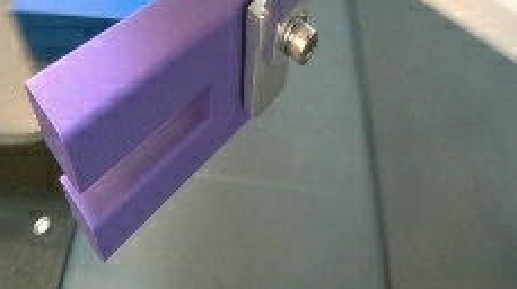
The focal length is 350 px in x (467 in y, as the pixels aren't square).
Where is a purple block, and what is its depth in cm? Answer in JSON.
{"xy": [129, 116], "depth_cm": 9.5}
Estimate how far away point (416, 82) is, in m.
0.308
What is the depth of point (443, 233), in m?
0.248
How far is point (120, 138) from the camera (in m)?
0.096
